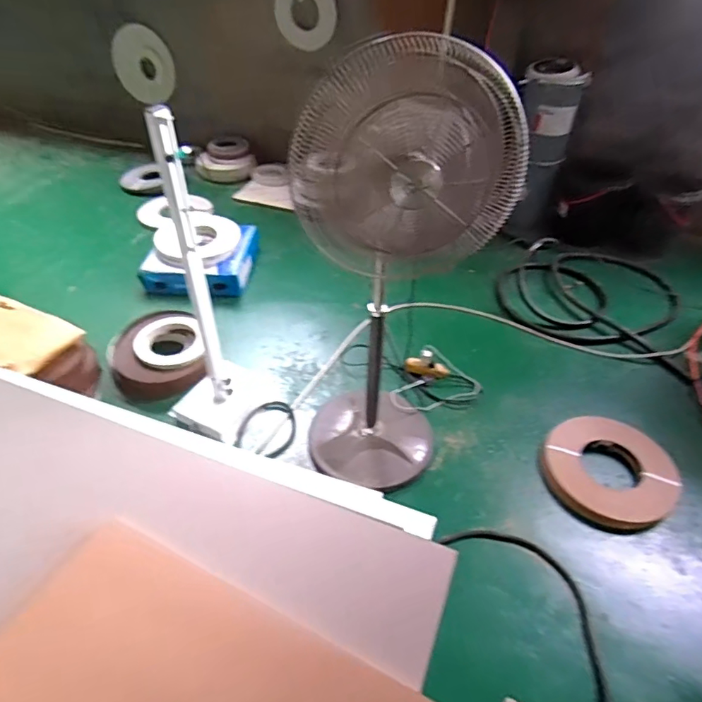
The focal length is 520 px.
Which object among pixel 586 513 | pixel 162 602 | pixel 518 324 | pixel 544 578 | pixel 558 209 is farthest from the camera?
pixel 558 209

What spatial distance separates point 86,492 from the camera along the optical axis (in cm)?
81.4

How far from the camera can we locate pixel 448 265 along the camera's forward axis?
1.279 meters

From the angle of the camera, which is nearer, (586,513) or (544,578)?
(544,578)

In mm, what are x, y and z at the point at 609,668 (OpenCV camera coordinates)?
(664, 815, 1325)

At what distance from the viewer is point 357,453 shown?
1.694 meters

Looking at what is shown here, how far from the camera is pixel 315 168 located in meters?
1.051

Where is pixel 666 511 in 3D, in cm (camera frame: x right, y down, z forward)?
(101.0, 51.5, 165.2)

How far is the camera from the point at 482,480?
169.5 centimetres

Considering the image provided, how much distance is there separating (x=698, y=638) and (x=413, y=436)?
963 mm

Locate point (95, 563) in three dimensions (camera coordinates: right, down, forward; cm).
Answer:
(-37.5, 31.2, 75.8)

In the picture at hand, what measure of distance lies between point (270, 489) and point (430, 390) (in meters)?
1.220

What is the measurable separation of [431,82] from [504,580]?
130.7cm

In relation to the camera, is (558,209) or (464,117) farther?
(558,209)

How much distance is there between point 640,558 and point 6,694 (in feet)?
5.228

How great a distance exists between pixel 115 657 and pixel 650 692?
1298 mm

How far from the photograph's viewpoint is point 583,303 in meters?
2.417

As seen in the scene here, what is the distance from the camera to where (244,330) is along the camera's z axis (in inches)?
88.51

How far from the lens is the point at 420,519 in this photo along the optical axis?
877mm

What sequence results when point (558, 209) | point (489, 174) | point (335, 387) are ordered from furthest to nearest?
point (558, 209) → point (335, 387) → point (489, 174)

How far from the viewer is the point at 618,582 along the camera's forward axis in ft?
4.903

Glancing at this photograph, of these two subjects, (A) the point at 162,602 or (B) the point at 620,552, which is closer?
(A) the point at 162,602

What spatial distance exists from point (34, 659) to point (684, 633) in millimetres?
1565
